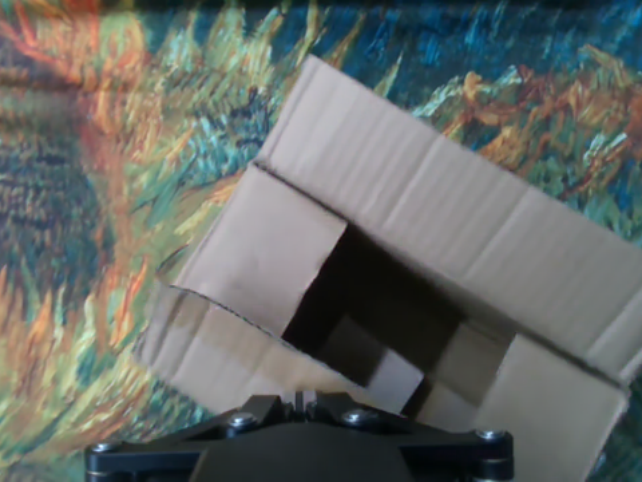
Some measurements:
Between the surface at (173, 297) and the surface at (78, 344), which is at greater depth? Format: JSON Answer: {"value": "surface at (78, 344)"}
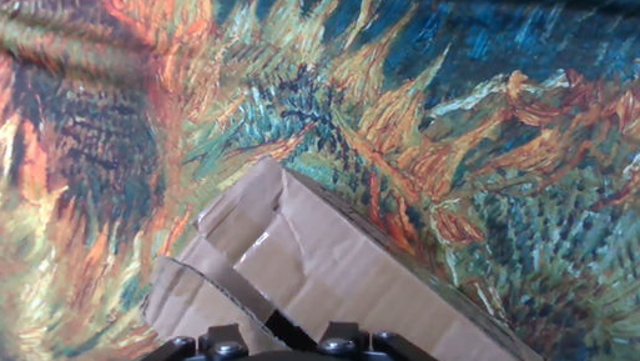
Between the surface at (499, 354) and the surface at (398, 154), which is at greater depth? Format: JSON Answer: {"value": "surface at (398, 154)"}
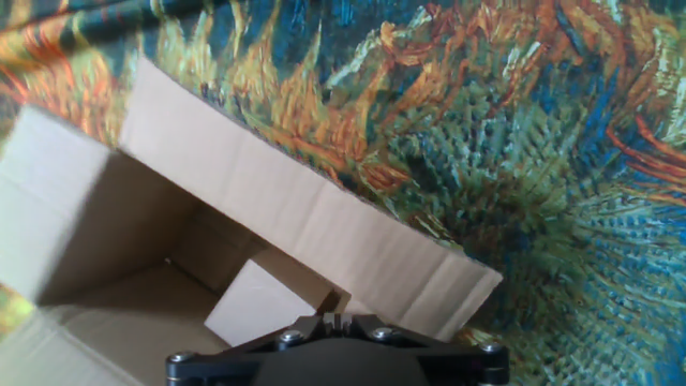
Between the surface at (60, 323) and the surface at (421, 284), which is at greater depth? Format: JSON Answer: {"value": "surface at (60, 323)"}
